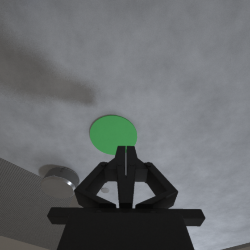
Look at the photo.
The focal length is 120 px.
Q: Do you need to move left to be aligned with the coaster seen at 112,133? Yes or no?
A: yes
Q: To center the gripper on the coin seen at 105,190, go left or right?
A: left
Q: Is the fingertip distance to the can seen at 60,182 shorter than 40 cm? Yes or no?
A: yes
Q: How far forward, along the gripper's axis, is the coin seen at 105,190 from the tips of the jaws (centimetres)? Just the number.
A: 10.2
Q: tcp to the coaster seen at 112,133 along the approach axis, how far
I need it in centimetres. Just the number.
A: 9.9
